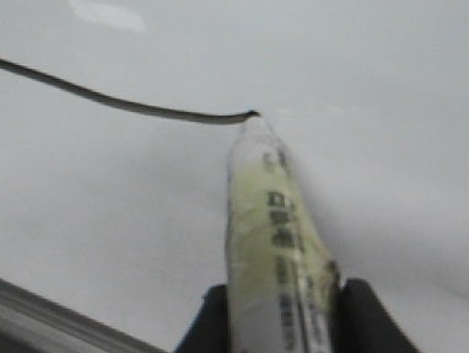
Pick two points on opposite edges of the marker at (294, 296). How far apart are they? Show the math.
Physical size: about 1.9 cm
Endpoints: (229, 299), (336, 295)
Apparent size = sqrt((336 - 229)^2 + (299 - 295)^2) = 107 px
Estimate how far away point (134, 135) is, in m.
0.185
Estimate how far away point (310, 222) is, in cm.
16.6
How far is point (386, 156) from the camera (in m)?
0.164
